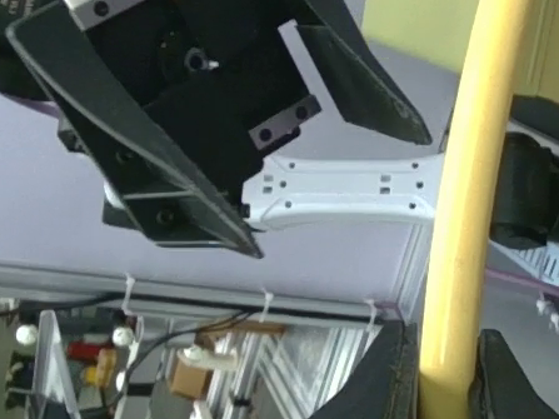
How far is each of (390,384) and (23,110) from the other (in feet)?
2.637

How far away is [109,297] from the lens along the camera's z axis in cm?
92.2

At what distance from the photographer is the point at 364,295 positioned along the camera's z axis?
1.029 metres

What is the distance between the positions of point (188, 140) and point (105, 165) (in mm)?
36

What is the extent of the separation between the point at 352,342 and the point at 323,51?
0.836 metres

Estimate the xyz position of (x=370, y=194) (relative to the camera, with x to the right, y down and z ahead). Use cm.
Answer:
(7.8, -1.2, 67.2)

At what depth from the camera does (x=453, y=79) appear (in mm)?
975

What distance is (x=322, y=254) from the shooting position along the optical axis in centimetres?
99.4

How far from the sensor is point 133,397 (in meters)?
0.977

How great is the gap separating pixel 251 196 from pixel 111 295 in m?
0.280

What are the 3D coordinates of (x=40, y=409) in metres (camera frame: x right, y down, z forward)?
(-0.231, 0.201, 0.865)

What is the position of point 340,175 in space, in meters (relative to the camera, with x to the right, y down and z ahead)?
(0.054, -0.028, 0.688)

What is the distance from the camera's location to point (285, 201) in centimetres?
70.1

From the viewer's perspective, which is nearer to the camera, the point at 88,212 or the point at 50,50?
the point at 50,50

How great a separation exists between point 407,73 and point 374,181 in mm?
326

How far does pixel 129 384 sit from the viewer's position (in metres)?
0.968

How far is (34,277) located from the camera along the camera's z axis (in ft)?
2.941

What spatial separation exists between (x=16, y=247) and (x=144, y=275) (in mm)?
131

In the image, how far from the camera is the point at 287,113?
37.7 centimetres
